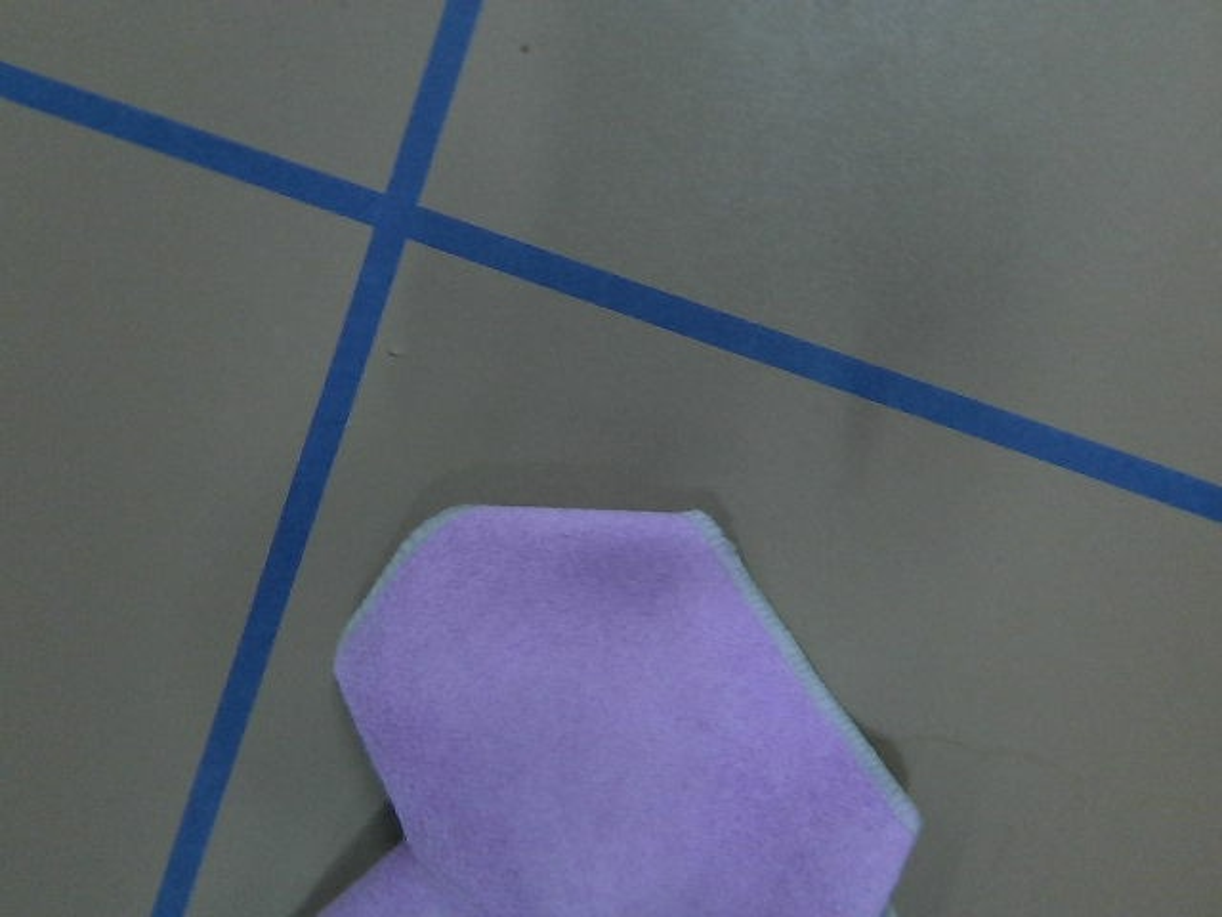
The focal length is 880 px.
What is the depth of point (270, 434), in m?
0.26
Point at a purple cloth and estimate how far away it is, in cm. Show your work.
Location: (600, 730)
Edges: (352, 711), (841, 711)
Size in the image = 841 - 352 = 489 px
Physical size: about 14.2 cm
Distance from the camera = focal length * physical size / size in the image = 880 * 14.2 / 489 = 25.6 cm
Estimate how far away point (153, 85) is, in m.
0.26
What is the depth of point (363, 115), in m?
0.25
